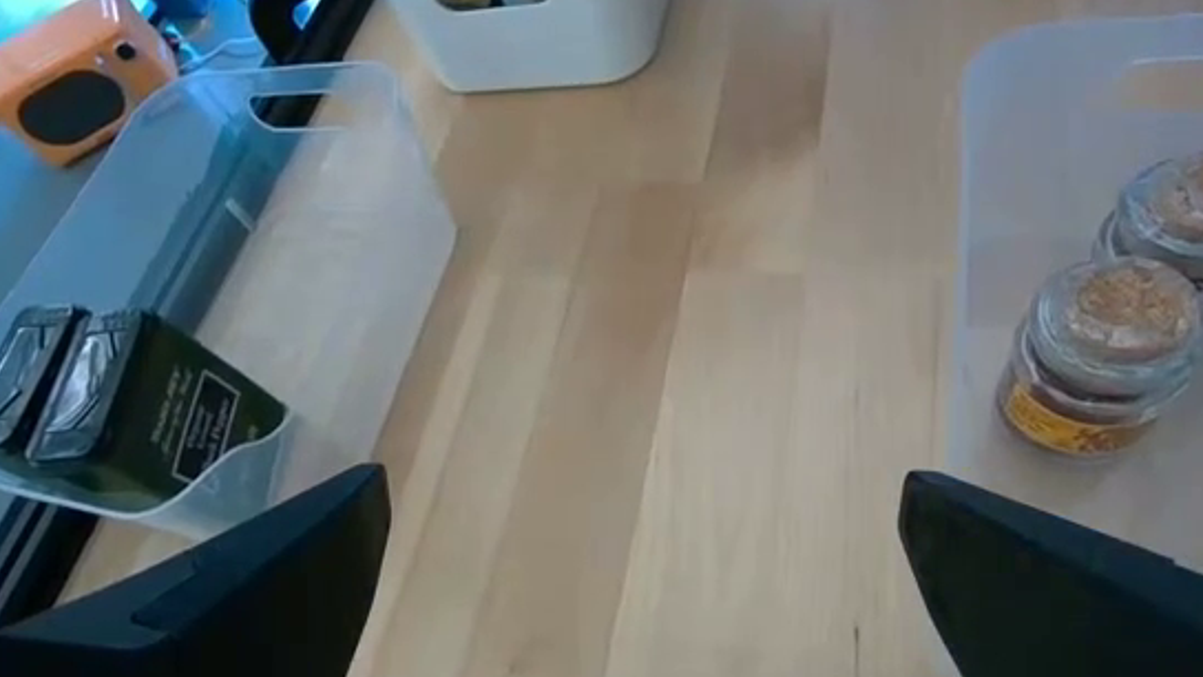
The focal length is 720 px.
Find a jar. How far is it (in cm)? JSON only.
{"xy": [1109, 346], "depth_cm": 17.6}
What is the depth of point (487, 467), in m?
0.278
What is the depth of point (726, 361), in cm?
27.2
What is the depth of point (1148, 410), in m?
0.191
